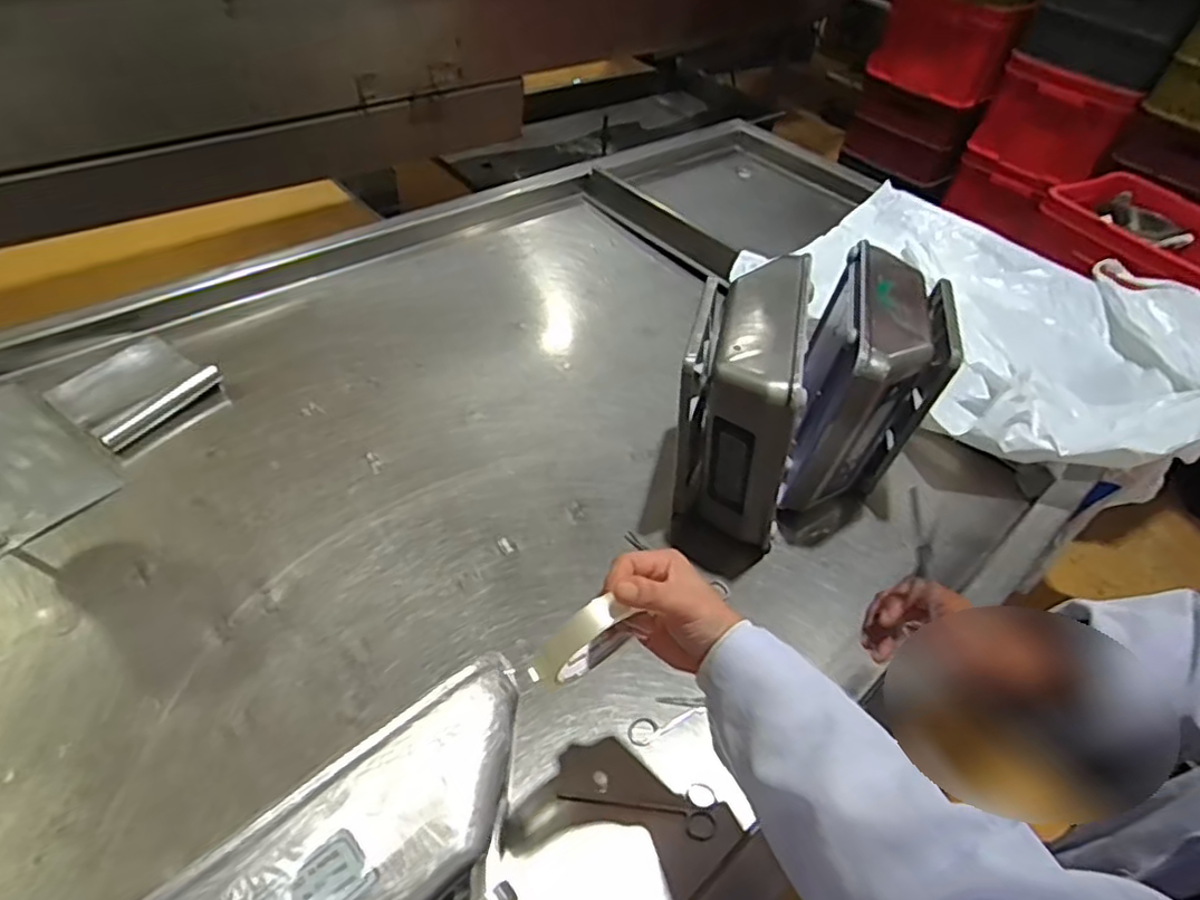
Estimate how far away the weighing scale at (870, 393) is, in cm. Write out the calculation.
Edge pixels: (920, 271), (789, 542)
Actual size ≈ 36.7 cm
Apparent size = √((920 − 789)² + (542 − 271)²) = 301 px
Focal length ≈ 690 px
Depth = focal length × actual size / apparent size = 690 × 36.7 / 301 = 84.1 cm
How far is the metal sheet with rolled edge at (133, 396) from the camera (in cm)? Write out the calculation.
Edge pixels: (96, 440), (214, 365)
Actual size ≈ 17.4 cm
Apparent size = √((214 − 96)² + (440 − 365)²) = 140 px
Depth = focal length × actual size / apparent size = 690 × 17.4 / 140 = 85.8 cm
